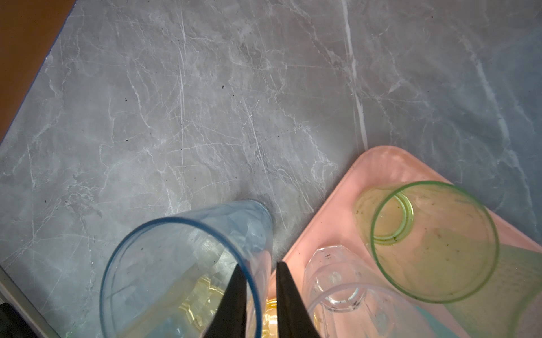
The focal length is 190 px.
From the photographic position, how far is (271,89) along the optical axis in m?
0.226

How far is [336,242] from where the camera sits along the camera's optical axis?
8.14 inches

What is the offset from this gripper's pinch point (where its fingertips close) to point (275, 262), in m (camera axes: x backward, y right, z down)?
(-0.124, 0.011, 0.055)

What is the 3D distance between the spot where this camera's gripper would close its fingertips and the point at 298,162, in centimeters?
13.9

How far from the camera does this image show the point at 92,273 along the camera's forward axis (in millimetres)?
260

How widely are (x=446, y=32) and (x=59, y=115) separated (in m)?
0.499

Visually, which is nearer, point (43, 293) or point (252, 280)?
point (252, 280)

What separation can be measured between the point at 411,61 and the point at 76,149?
1.438 feet

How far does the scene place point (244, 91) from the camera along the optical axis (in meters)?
0.231

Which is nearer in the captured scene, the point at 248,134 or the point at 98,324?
the point at 248,134

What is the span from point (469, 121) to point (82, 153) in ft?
1.549

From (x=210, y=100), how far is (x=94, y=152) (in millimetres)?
182

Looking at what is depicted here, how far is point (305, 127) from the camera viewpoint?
21.8cm

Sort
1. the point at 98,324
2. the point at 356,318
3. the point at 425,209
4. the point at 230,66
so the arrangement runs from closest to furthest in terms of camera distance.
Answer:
the point at 425,209, the point at 356,318, the point at 230,66, the point at 98,324

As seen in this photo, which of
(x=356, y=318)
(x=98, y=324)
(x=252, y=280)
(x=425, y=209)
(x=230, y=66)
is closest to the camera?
(x=252, y=280)

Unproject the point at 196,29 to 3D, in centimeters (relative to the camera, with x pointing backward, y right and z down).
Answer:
(-24.4, -8.8, -16.2)

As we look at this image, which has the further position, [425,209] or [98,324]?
[98,324]

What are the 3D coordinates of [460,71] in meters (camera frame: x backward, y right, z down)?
(-0.194, 0.201, -0.089)

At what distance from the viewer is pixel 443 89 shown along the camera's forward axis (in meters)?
0.196

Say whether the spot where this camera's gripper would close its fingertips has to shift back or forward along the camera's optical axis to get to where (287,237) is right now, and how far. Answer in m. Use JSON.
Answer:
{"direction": "forward", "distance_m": 0.123}

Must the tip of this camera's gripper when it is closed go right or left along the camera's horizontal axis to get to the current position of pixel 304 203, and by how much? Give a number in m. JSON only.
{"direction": "right", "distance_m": 0.044}

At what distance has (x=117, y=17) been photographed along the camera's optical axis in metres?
0.265

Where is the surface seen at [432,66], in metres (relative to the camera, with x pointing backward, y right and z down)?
(-0.198, 0.175, -0.096)

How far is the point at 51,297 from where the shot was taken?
27.0cm

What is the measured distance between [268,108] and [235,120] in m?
0.043

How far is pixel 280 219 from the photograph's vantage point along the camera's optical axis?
220 millimetres

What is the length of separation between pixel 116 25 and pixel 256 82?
8.63 inches
